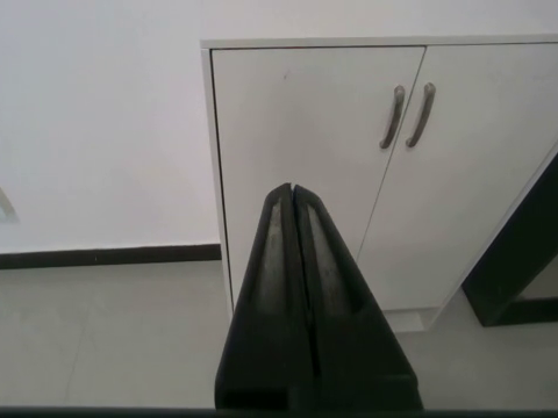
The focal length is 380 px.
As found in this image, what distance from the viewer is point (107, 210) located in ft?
3.229

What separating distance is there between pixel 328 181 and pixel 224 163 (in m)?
0.165

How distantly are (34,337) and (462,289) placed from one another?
121.3 cm

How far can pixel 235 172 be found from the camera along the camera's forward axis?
21.66 inches

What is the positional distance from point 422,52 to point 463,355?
877 millimetres

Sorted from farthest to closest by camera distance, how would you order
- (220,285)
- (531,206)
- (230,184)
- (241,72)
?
1. (220,285)
2. (531,206)
3. (230,184)
4. (241,72)

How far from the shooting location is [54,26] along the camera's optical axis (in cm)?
66.1

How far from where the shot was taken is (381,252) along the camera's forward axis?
0.759 m

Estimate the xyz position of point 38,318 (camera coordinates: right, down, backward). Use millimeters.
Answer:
(-661, 302, -1011)

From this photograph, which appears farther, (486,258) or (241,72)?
(486,258)

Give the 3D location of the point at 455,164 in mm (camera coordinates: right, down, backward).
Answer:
(271, -69, -604)

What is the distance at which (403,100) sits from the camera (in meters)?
0.505

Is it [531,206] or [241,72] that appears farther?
[531,206]

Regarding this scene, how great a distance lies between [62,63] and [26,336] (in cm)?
72.5

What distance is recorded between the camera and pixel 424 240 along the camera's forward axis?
744mm

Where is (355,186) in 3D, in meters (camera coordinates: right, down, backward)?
(0.119, -0.036, -0.612)

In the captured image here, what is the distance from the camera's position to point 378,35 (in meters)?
0.439

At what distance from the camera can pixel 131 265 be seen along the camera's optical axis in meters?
1.132

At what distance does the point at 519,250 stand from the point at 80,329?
1.121 metres

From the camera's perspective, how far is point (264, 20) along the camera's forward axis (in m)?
0.456

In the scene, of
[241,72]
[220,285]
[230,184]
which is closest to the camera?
[241,72]

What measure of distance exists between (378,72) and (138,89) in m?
0.501

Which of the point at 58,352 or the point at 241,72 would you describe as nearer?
the point at 241,72
